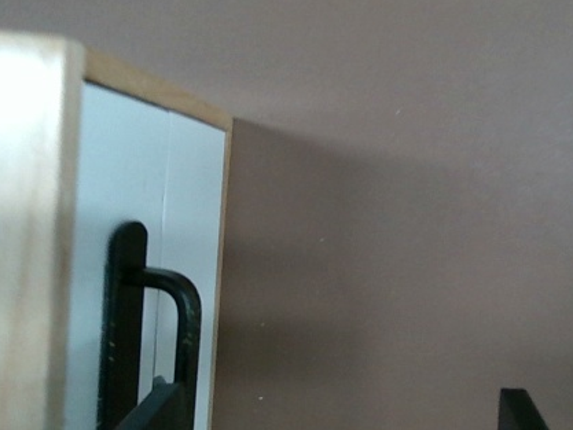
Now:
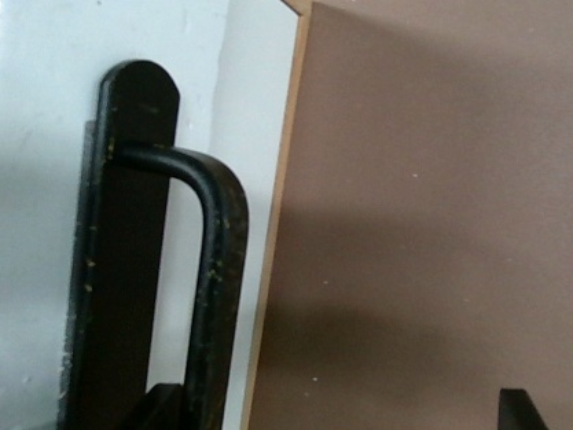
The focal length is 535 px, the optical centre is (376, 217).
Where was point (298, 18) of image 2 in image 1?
[225, 134]
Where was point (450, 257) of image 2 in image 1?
[353, 295]
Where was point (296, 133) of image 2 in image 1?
[229, 216]
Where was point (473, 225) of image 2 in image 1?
[367, 271]
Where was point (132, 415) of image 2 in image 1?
on the gripper
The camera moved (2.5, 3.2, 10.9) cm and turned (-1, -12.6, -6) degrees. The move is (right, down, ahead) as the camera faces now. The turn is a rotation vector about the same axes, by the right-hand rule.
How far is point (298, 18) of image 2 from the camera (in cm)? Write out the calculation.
In image 1: (225, 134)
Lens distortion: small
Corrected for the turn = (225, 134) rotated by (1, 12.6, 6) degrees = (356, 119)
Parallax in y = 119 - 18 = 101 px
Pixels from centre = 119 - 217 = -98 px
Depth = (focal length * move down - pixels from centre * move ahead) / parallax = (535 * 3.2 - (-98) * 10.9) / 101 = (1712 - (-1068.2)) / 101 = 2780.2 / 101 = 27.5 cm
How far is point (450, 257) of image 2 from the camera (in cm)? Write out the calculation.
In image 1: (353, 295)
Lens distortion: small
Corrected for the turn = (353, 295) rotated by (1, 12.6, 6) degrees = (464, 290)
Parallax in y = 290 - 257 = 33 px
Pixels from centre = 290 - 217 = 73 px
Depth = (focal length * move down - pixels from centre * move ahead) / parallax = (535 * 3.2 - 73 * 10.9) / 33 = (1712 - 795.7) / 33 = 916.3 / 33 = 27.8 cm
